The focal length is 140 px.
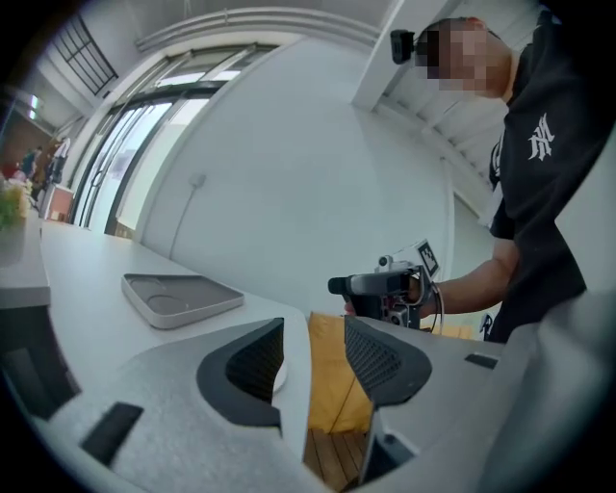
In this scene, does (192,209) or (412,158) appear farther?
(412,158)

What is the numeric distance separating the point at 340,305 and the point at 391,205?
78.7 centimetres

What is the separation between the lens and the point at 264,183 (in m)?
0.813

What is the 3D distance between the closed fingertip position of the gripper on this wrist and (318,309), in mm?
735

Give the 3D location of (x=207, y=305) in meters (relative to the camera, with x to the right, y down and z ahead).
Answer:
(-0.277, 0.158, 0.323)

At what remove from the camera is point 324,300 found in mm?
793

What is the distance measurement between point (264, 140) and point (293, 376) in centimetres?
120.1

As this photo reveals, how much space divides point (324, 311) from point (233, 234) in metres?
0.673

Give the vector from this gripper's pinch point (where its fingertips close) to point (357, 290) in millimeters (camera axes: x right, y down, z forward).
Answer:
(49, 1, 62)

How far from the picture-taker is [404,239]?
95.2 cm

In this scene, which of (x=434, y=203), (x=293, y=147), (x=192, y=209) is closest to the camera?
(x=192, y=209)

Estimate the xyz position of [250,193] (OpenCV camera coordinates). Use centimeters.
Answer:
(-35.8, -31.6, 79.2)

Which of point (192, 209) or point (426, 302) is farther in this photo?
point (192, 209)

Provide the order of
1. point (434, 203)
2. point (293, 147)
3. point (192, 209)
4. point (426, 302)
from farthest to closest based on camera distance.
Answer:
point (434, 203) > point (293, 147) > point (192, 209) > point (426, 302)

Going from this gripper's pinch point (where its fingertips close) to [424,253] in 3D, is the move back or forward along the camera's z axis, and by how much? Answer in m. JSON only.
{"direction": "forward", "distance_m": 0.095}

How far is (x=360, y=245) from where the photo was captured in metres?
0.877

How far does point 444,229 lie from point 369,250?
0.878m

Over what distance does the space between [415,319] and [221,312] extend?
444mm

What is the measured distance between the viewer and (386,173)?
1006 millimetres

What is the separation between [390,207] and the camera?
966 millimetres

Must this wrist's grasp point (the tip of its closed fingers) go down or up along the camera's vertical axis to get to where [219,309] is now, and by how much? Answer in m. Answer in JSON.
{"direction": "down", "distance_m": 0.117}

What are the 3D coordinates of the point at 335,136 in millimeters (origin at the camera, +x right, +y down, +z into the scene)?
(185, -855, 961)

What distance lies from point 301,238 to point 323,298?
0.361 meters

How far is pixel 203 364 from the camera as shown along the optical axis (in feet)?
0.142

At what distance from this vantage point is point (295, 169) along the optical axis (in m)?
0.859

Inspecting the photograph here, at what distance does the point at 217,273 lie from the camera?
0.710 m
